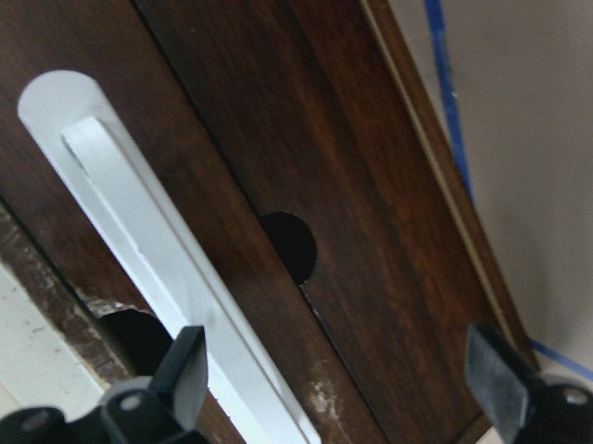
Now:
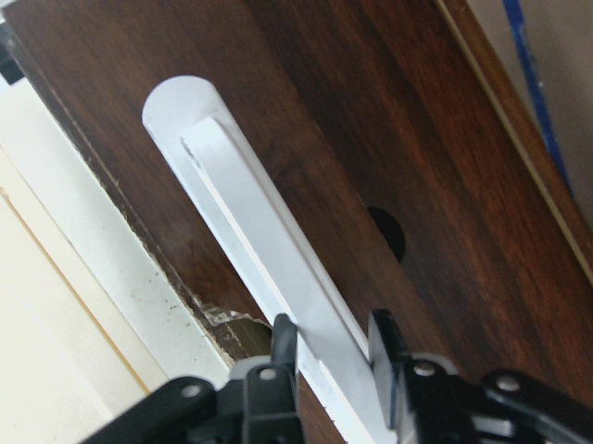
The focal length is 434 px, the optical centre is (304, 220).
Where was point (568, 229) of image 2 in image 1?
[469, 239]
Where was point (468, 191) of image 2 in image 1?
[381, 197]
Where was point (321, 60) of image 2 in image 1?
[233, 42]
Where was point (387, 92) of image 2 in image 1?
[304, 87]
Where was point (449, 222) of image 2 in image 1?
[362, 230]
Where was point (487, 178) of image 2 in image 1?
[399, 186]
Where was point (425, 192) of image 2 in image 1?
[339, 198]
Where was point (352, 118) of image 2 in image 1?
[265, 112]
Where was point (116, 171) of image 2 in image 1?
out of view
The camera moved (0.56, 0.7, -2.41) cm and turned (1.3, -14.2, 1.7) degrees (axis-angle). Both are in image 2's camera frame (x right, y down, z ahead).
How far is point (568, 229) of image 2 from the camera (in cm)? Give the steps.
In image 1: (469, 239)
Lens distortion: small
With the camera's turn undone = (469, 239) rotated by (-1.3, 14.2, -1.7) degrees = (609, 245)
Disparity in x = 609 − 568 = 41 px
Pixels from centre = 609 − 304 = 305 px
Depth = (focal length × move right − pixels from centre × move ahead) / disparity = (434 × 0.56 − 305 × (-2.41)) / 41 = (243.04 − (-735.05)) / 41 = 978.09 / 41 = 23.9 cm
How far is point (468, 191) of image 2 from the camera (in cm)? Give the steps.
In image 1: (381, 197)
Lens distortion: small
With the camera's turn undone = (381, 197) rotated by (-1.3, 14.2, -1.7) degrees = (499, 201)
Disparity in x = 499 − 468 = 31 px
Pixels from centre = 499 − 304 = 195 px
Depth = (focal length × move right − pixels from centre × move ahead) / disparity = (434 × 0.56 − 195 × (-2.41)) / 31 = (243.04 − (-469.95)) / 31 = 712.99 / 31 = 23.0 cm
